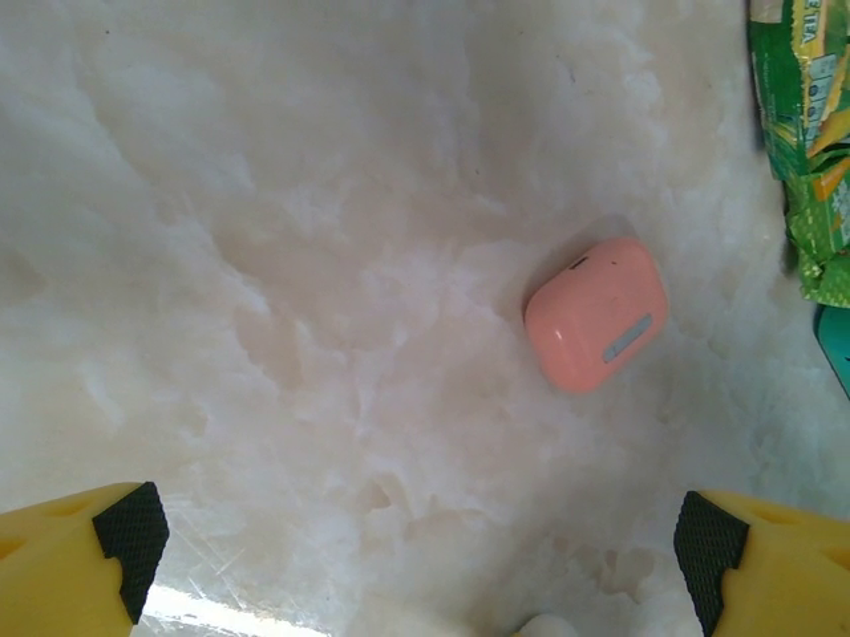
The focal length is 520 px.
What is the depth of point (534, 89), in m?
0.182
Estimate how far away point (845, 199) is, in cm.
25.1
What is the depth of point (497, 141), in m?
0.179
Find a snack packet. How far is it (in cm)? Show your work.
Location: (818, 198)
Endpoints: (818, 171), (818, 301)
Size in pixels = 301 - 171 = 130 px
Actual size ~ 6.3 cm
Depth = focal length * actual size / size in pixels = 520 * 6.3 / 130 = 25.2 cm
